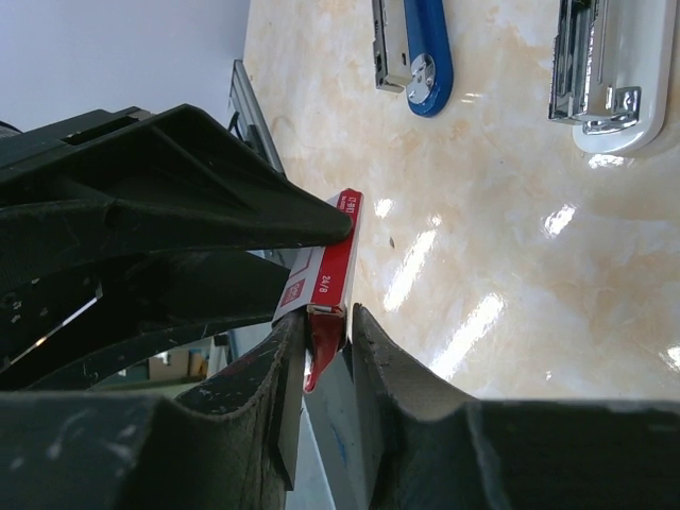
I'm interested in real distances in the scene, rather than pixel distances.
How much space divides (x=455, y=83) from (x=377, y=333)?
0.18 m

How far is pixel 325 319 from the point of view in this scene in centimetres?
13.6

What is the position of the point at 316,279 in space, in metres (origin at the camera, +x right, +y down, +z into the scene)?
(-0.008, 0.007, 0.142)

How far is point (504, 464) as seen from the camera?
31mm

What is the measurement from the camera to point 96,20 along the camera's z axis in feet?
2.19

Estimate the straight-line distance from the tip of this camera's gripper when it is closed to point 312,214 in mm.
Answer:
38

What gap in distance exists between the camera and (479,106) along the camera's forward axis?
0.716ft

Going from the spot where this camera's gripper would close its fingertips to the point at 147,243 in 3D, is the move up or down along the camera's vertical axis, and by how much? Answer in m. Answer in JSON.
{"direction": "up", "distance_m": 0.025}

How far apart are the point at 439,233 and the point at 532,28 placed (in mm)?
114

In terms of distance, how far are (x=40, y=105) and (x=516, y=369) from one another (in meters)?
0.87

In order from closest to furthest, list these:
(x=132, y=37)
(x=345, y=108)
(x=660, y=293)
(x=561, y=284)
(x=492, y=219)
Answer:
(x=660, y=293), (x=561, y=284), (x=492, y=219), (x=345, y=108), (x=132, y=37)

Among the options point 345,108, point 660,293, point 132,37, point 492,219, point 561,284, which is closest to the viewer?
point 660,293

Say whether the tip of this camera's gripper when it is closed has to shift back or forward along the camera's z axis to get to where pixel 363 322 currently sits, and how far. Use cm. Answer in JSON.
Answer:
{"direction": "back", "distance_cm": 2.5}

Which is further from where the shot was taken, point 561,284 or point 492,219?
point 492,219

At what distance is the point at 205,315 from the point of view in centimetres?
16.1

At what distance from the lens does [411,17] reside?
0.812 feet

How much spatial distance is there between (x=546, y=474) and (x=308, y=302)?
107 millimetres

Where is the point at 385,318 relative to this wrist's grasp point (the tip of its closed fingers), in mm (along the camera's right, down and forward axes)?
(38, 25, 166)

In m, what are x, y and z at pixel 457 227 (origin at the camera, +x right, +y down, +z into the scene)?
(0.067, -0.018, 0.238)

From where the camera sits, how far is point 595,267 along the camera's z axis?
0.537ft

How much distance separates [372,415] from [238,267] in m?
0.12

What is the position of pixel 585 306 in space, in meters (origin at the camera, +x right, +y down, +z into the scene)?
(0.100, 0.020, 0.168)

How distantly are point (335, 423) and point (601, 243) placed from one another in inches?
12.00

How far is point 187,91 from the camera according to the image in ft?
2.62

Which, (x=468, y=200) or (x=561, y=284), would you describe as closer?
(x=561, y=284)

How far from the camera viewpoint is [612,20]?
0.430 feet
